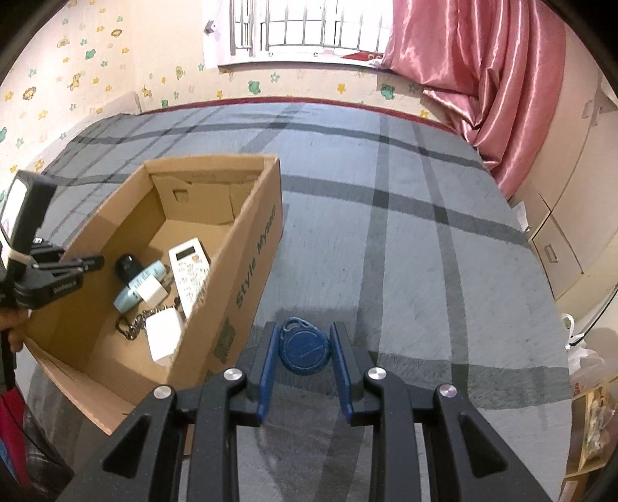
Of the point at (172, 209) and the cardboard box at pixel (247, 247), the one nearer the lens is the cardboard box at pixel (247, 247).
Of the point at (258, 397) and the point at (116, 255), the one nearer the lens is the point at (258, 397).
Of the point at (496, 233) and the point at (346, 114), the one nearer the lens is the point at (496, 233).
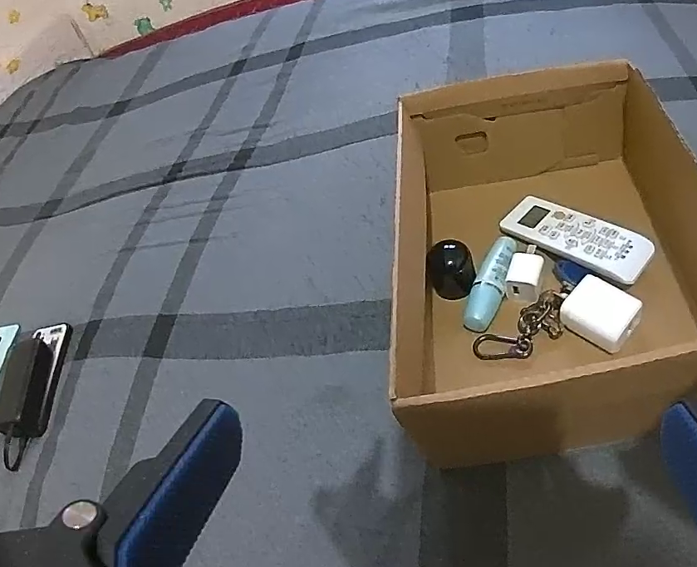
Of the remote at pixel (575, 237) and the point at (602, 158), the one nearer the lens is the remote at pixel (575, 237).
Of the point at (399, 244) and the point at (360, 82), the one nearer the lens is the point at (399, 244).
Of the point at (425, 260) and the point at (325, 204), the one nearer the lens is the point at (425, 260).
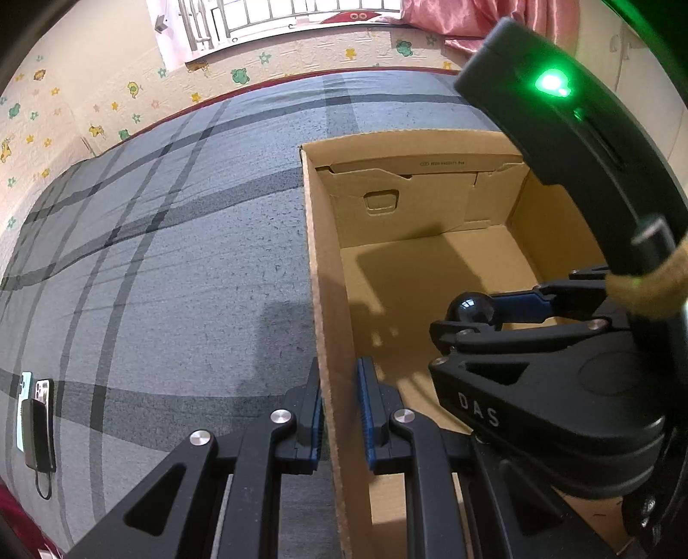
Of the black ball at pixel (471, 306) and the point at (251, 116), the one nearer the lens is the black ball at pixel (471, 306).
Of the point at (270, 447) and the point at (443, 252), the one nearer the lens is the point at (270, 447).
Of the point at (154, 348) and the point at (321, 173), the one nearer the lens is the point at (321, 173).
